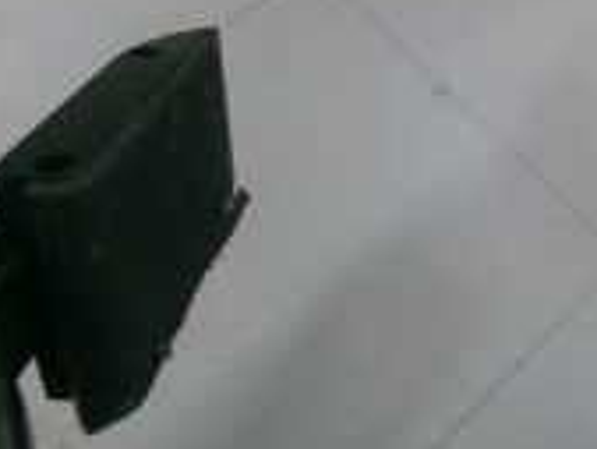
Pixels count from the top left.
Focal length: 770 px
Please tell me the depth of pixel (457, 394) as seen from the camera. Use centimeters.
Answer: 12.9 cm
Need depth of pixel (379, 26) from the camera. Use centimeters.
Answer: 15.8 cm
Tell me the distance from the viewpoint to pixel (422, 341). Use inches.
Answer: 5.2 in
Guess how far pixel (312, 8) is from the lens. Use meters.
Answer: 0.161 m
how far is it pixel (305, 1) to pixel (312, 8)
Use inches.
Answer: 0.1 in
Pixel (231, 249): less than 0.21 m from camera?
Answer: yes
